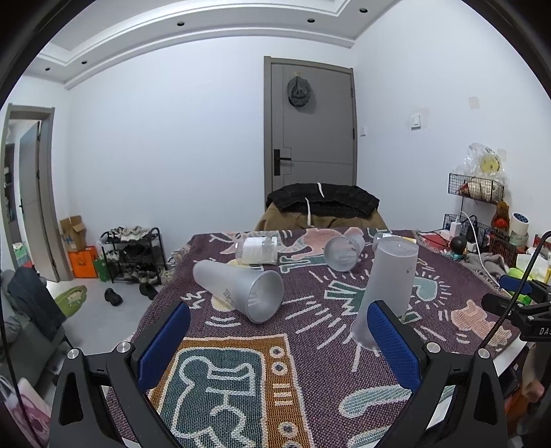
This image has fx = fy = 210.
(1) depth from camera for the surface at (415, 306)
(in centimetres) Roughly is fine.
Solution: 34 centimetres.
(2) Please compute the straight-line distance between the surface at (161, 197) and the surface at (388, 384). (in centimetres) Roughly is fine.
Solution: 201 centimetres.
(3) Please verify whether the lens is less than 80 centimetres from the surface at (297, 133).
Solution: No.
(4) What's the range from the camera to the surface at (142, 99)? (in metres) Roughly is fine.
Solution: 1.35 metres.
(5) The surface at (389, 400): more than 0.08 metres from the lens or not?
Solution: Yes.
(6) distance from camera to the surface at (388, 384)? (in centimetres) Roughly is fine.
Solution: 19 centimetres.
